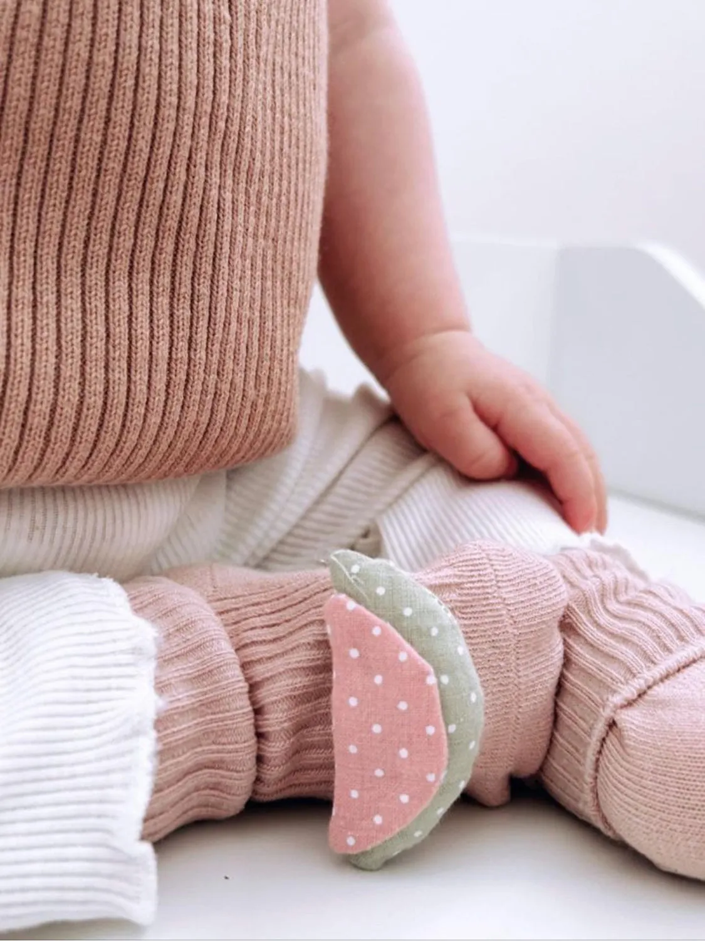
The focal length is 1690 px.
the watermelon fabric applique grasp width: 4 cm
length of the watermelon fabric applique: 7 cm
